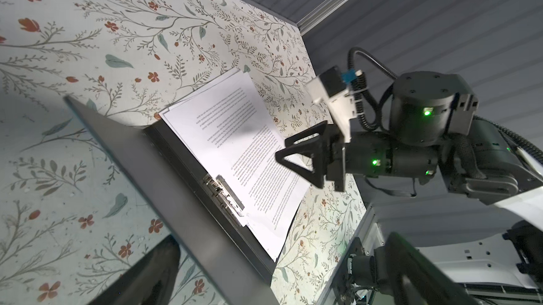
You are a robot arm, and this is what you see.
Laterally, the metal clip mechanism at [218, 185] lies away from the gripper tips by 9.9 centimeters to the left.
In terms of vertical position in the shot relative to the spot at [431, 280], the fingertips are further up.
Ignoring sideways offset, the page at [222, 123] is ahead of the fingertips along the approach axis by 28.7 centimeters.
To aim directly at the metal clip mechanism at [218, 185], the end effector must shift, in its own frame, down.
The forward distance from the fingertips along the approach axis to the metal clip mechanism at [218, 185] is 20.1 centimeters.
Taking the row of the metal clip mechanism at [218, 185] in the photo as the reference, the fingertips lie below it.
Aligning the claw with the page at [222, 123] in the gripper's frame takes 10.5 centimeters to the left and 8.2 centimeters down.
